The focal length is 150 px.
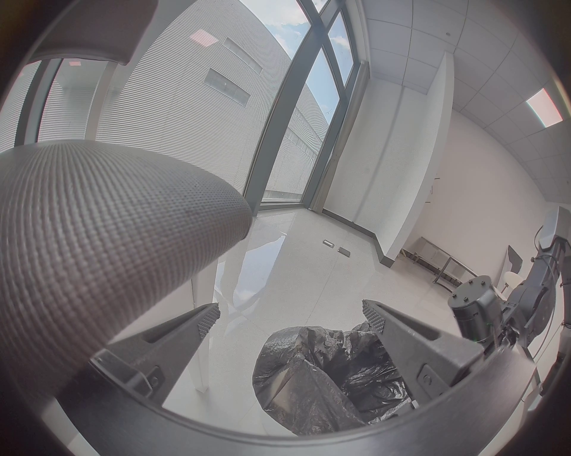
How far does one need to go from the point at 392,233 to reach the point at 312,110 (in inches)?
68.69

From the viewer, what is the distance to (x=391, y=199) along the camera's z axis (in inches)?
87.17

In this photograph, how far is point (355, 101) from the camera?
1.91 metres

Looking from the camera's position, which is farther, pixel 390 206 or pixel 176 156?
pixel 390 206

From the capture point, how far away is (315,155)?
230.1 cm

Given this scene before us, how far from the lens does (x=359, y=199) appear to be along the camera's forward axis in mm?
2521

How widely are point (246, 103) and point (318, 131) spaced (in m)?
1.44

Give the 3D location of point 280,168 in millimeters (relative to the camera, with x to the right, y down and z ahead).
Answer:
(-49, -668, 1653)

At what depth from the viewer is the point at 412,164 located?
1.65 metres

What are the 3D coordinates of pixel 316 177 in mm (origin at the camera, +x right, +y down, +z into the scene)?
(541, -863, 2492)

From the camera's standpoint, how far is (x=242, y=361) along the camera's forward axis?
331 millimetres

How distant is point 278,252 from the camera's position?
95.8 cm

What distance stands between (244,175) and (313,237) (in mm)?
844

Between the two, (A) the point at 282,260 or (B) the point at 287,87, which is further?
(B) the point at 287,87

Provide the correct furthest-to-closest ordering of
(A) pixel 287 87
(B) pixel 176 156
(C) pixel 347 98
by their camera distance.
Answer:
1. (C) pixel 347 98
2. (A) pixel 287 87
3. (B) pixel 176 156

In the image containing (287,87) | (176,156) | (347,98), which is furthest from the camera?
(347,98)

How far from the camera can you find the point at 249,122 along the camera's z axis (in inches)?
40.25

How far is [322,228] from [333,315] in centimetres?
129.5

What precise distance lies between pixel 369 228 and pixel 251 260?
2419 mm

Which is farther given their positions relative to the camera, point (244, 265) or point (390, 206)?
point (390, 206)

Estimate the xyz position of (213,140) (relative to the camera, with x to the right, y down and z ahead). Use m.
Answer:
(-0.462, -0.567, 0.857)

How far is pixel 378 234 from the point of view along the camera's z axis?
217.9 cm

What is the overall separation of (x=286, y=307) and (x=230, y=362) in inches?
11.97
